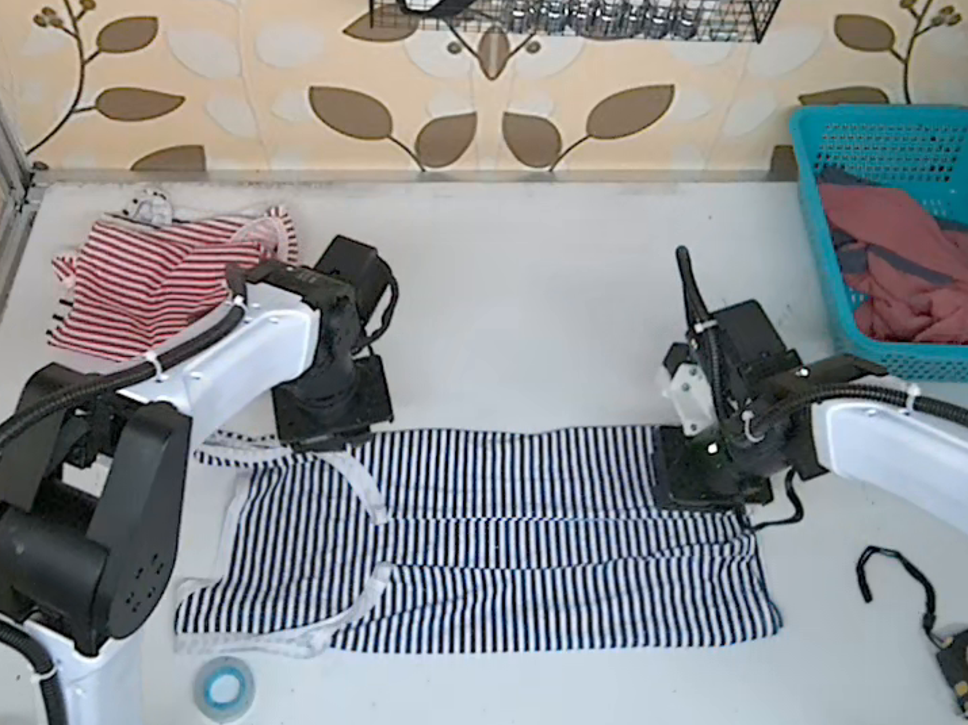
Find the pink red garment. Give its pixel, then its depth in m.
(896, 302), 1.058 m
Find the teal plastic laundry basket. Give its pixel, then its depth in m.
(948, 227), 1.164 m
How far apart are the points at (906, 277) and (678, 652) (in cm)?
50.1
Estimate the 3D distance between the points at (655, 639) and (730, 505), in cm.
15.0
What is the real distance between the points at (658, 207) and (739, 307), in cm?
44.2
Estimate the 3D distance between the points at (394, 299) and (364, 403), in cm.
9.9
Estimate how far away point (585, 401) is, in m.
1.037
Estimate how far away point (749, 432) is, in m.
0.692
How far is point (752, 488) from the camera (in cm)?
79.0
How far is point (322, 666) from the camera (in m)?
0.860
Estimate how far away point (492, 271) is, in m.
1.237
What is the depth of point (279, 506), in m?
0.955
